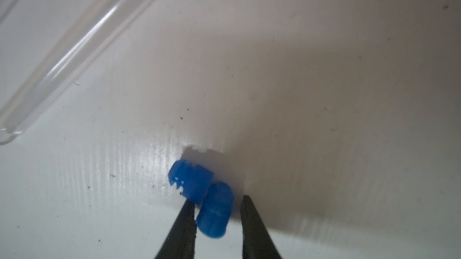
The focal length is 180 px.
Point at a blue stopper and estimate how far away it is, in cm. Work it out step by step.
Pixel: (213, 216)
Edge pixels: (201, 205), (230, 214)
Size in pixels = sqrt((230 - 201)^2 + (214 - 205)^2) = 30 px
Physical size: about 1.4 cm
Depth = focal length * physical size / size in pixels = 180 * 1.4 / 30 = 8.4 cm
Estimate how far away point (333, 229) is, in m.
0.099
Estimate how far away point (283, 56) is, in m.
0.085
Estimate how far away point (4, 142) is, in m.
0.109
